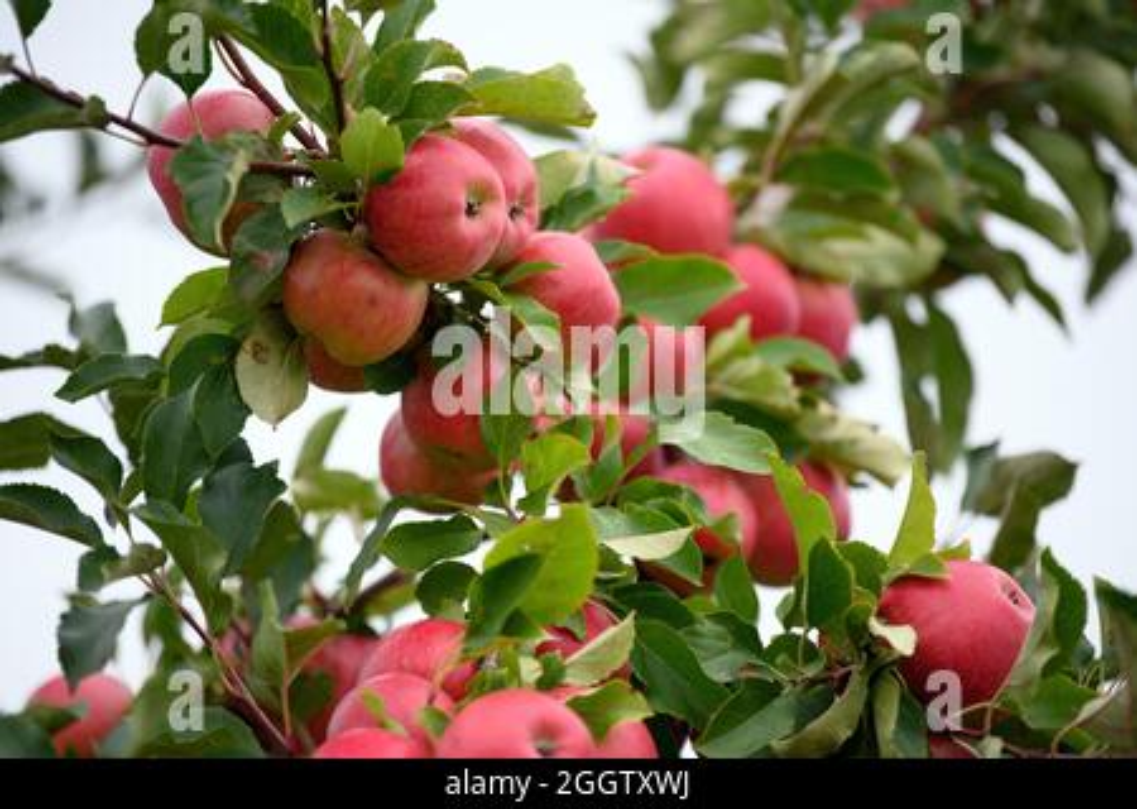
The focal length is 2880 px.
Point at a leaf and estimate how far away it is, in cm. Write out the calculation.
Pixel: (271, 370)
Edge pixels: (269, 312), (274, 425)
Size in pixels = sqrt((274 - 269)**2 + (425 - 312)**2) = 113 px
True size ~ 5.6 cm
Depth = focal length * true size / size in pixels = 2880 * 5.6 / 113 = 142.7 cm
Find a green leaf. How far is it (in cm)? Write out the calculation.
Pixel: (673, 286)
Edge pixels: (617, 289), (739, 284)
Size in pixels = sqrt((739 - 617)**2 + (289 - 284)**2) = 122 px
True size ~ 6.9 cm
Depth = focal length * true size / size in pixels = 2880 * 6.9 / 122 = 162.9 cm
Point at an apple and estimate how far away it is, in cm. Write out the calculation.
Pixel: (208, 127)
Edge pixels: (168, 213), (233, 92)
Size in pixels = sqrt((233 - 168)**2 + (213 - 92)**2) = 137 px
True size ~ 6.7 cm
Depth = focal length * true size / size in pixels = 2880 * 6.7 / 137 = 140.8 cm
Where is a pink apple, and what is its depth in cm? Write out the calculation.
Pixel: (961, 628)
Edge pixels: (880, 605), (1022, 645)
Size in pixels = sqrt((1022 - 880)**2 + (645 - 605)**2) = 148 px
True size ~ 7.0 cm
Depth = focal length * true size / size in pixels = 2880 * 7.0 / 148 = 136.2 cm
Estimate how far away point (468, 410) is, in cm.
145.2
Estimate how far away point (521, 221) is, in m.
1.456
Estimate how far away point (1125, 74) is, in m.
2.171
